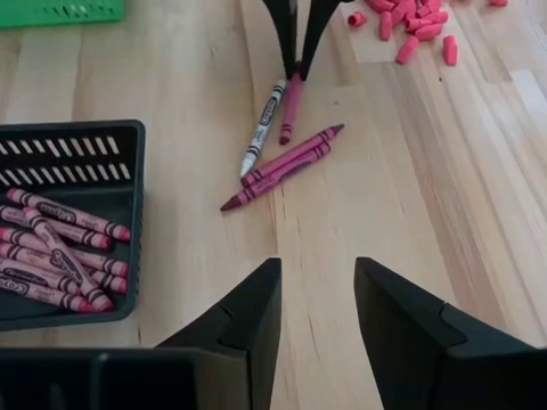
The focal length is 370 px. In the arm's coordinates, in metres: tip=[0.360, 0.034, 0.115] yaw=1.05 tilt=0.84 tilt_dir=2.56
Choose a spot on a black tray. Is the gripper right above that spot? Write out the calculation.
Black tray: pixel (96, 144)
Where the gripper would land: (290, 333)
Error right in the picture ~ -0.119 m
Error up in the picture ~ 0.100 m
Picture right, in the arm's axes = (cos(yaw), sin(yaw)) = (cos(1.05), sin(1.05)) = (0.498, 0.867)
Picture up, in the arm's axes = (-sin(yaw), cos(yaw)) = (-0.867, 0.498)
Move = error right * picture right + error up * picture up = -0.119 * (0.498, 0.867) + 0.100 * (-0.867, 0.498) = (-0.146, -0.053) m
Target = tip + move = (0.360, 0.034) + (-0.146, -0.053) = (0.214, -0.019) m
Distance to move = sqrt((-0.146)**2 + (-0.053)**2) = 0.155 m
Lined up (within 0.02 m)? 0.155 >= 0.02, so no
